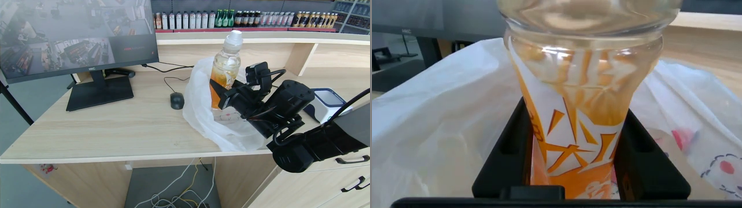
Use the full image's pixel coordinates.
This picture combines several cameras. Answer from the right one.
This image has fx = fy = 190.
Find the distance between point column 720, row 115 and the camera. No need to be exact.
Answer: 174 mm
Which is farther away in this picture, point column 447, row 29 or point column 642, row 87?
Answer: point column 447, row 29
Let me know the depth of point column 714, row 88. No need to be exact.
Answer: 177 mm
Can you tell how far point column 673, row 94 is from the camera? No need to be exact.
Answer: 192 mm
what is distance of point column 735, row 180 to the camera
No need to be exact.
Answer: 164 mm
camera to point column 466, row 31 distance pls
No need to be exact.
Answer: 373 mm
